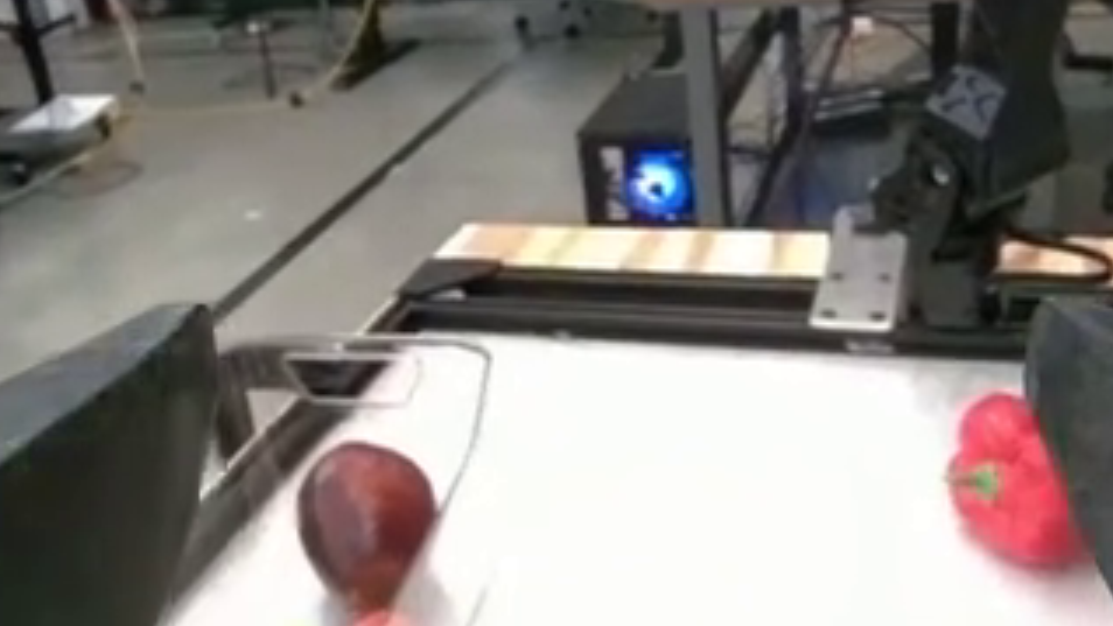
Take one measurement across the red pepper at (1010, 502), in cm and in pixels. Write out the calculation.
Real size ≈ 7.4 cm
Edge pixels: (971, 406), (1036, 564)
Size in pixels = √((1036 - 971)² + (564 - 406)²) = 171 px
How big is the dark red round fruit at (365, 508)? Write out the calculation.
Real size ≈ 6.6 cm
Edge pixels: (326, 586), (394, 452)
Size in pixels = √((394 - 326)² + (586 - 452)²) = 150 px
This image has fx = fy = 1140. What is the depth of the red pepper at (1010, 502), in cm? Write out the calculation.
Distance from the camera = focal length · real size / size in pixels = 1140 · 7.4 / 171 = 49.3 cm
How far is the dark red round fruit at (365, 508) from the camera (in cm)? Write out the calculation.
Distance from the camera = focal length · real size / size in pixels = 1140 · 6.6 / 150 = 50.2 cm
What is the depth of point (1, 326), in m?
2.799
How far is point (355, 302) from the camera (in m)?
2.687
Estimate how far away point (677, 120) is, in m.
2.285
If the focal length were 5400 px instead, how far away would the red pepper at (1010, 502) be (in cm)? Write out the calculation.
Distance from the camera = focal length · real size / size in pixels = 5400 · 7.4 / 171 = 233.7 cm
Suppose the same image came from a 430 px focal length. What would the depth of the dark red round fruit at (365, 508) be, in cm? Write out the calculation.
Distance from the camera = focal length · real size / size in pixels = 430 · 6.6 / 150 = 18.9 cm
